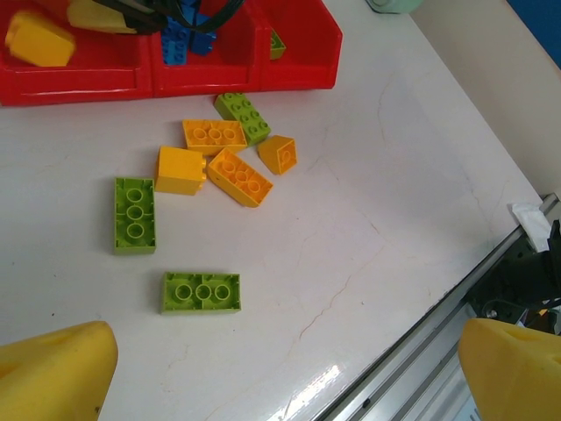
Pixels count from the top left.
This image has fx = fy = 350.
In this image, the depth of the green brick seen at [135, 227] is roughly 284 millimeters.
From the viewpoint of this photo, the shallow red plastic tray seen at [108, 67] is 300 millimeters away.
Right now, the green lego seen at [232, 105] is 325 millimeters from the gripper tips.
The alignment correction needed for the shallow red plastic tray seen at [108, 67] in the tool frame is 155 millimeters left and 54 millimeters up.
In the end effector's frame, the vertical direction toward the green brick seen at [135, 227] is down.
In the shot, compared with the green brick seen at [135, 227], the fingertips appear lower.
